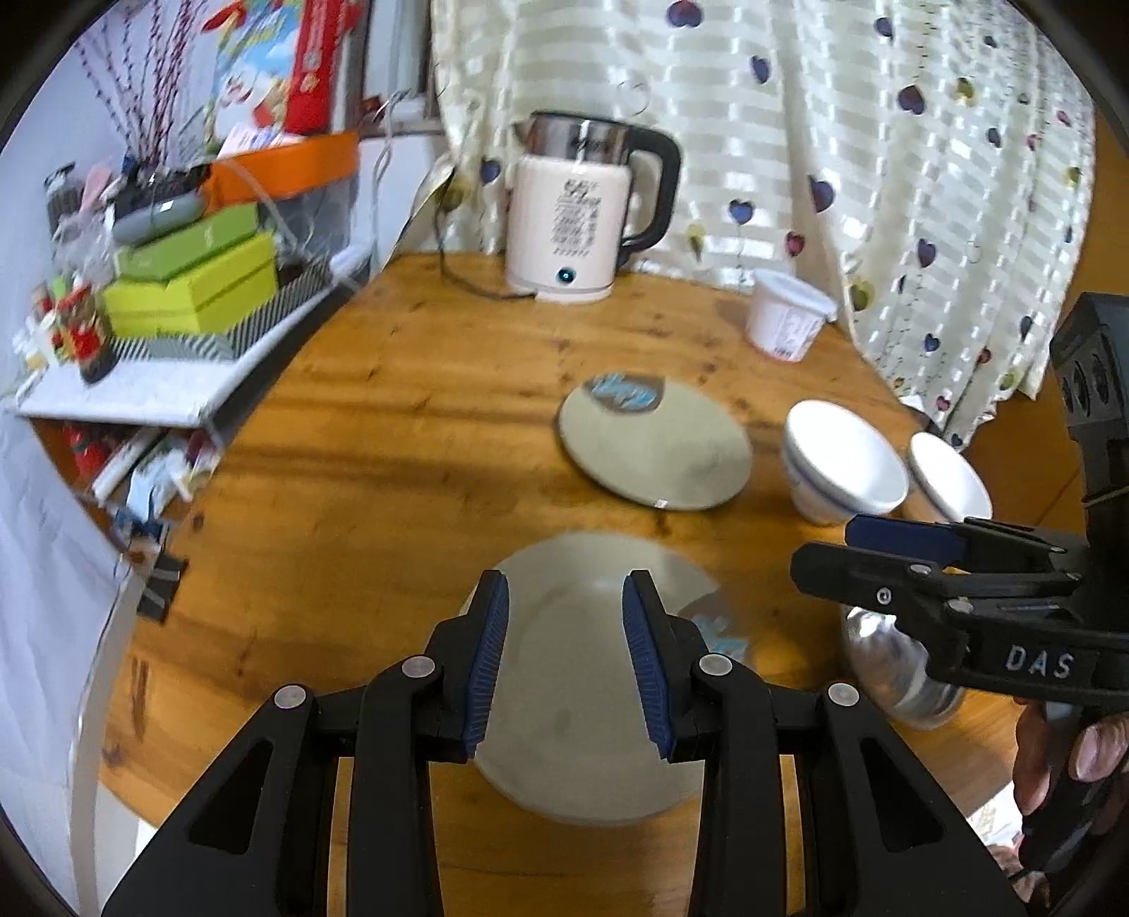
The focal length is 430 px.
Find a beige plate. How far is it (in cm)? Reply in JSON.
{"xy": [679, 453], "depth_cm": 32.5}
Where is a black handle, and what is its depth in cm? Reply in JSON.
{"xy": [641, 138], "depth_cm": 40.8}
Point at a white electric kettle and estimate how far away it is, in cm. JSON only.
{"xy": [566, 246], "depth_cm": 45.9}
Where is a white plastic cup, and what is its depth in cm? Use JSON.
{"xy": [789, 310], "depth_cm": 43.7}
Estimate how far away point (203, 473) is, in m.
0.521
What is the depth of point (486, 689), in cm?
8.4
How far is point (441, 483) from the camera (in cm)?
28.6
